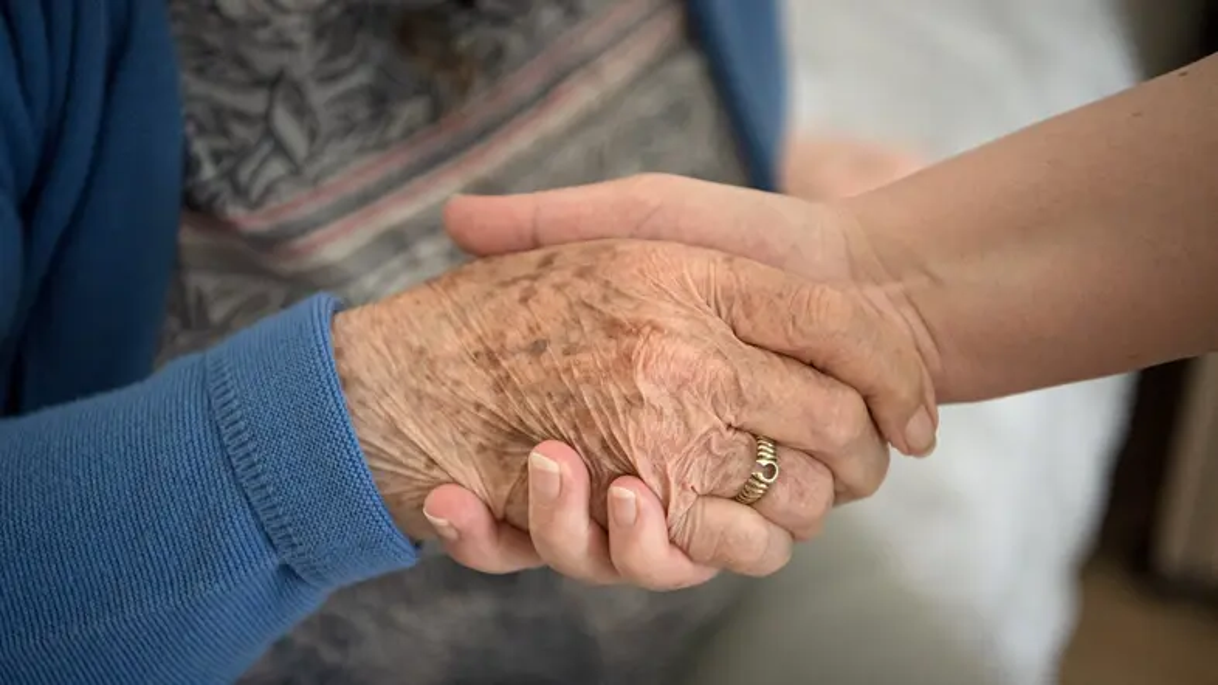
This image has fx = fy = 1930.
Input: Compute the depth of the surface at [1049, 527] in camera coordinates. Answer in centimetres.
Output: It's 79.4 cm away.
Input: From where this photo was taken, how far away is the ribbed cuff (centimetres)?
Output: Estimated at 55.8 cm.
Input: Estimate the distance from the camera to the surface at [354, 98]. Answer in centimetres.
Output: Close to 67.7 cm.
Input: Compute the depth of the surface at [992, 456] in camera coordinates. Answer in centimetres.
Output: About 76.8 cm.
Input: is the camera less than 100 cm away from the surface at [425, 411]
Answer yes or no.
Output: yes
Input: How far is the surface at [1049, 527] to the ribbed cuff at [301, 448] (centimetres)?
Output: I get 36.1 cm.
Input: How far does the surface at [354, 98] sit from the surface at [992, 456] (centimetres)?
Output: I get 29.0 cm.
